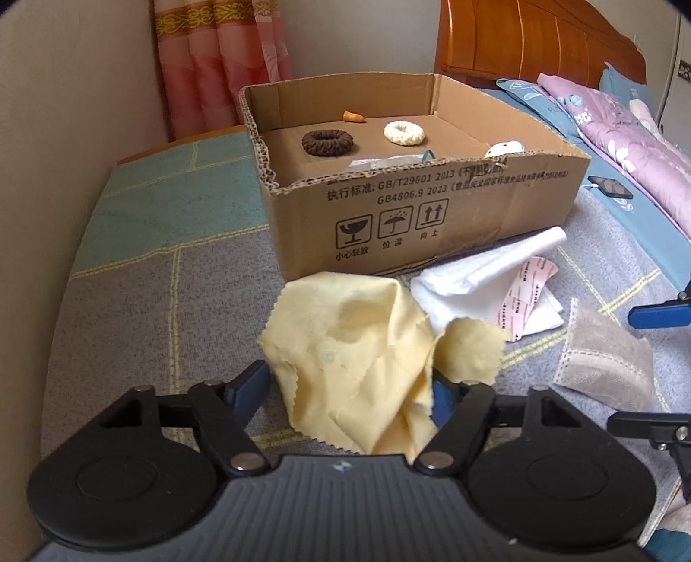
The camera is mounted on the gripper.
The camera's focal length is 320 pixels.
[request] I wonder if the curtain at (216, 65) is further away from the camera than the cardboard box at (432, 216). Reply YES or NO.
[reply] YES.
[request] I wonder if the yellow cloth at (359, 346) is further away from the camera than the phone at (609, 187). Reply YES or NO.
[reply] NO.
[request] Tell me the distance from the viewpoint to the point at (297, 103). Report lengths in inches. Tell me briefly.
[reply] The point at (297, 103) lies at roughly 12.5 in from the camera.
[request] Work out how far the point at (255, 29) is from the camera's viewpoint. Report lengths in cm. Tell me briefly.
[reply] From where the picture was taken, the point at (255, 29) is about 54.1 cm away.
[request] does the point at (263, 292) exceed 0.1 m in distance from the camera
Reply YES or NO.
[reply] YES.
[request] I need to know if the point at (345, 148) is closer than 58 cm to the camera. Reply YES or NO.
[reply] YES.
